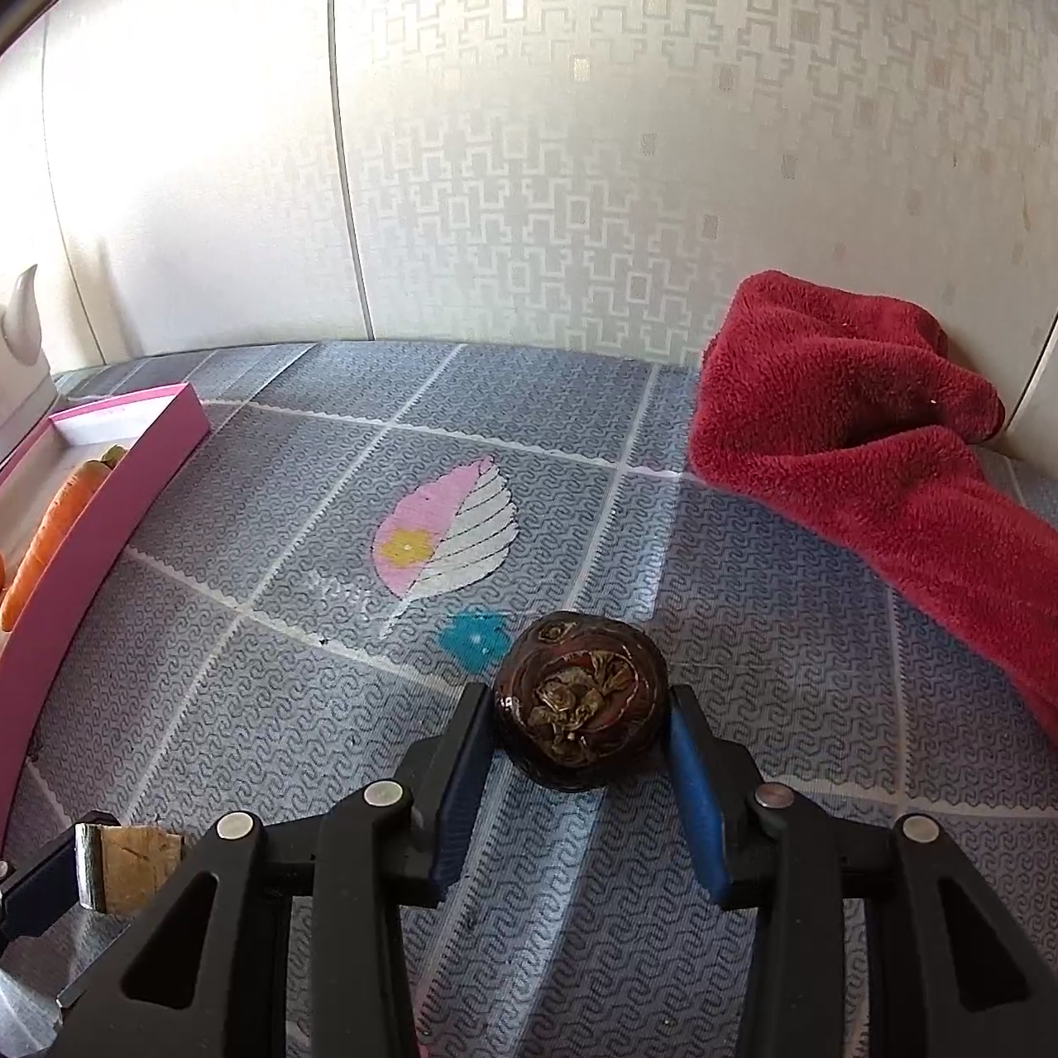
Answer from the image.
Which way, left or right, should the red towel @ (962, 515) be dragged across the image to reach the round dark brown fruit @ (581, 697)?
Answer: left
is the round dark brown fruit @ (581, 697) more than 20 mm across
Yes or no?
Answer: yes
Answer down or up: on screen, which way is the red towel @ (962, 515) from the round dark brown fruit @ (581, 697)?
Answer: up
